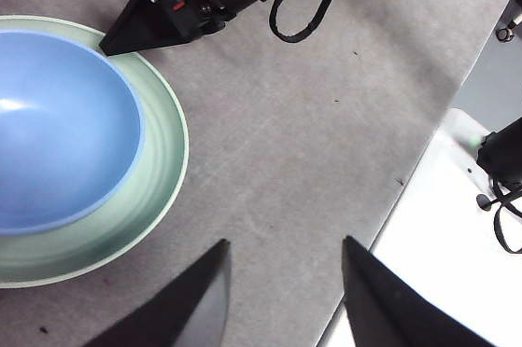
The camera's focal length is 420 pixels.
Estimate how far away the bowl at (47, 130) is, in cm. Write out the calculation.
Actual size ≈ 12.8 cm
Edge pixels: (63, 38), (63, 226)
Size in the image = 226 − 38 = 188 px
Depth = focal length × actual size ÷ size in the image = 420 × 12.8 ÷ 188 = 28.6 cm
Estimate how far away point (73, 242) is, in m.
0.278
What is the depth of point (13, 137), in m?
0.299
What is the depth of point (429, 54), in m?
0.549
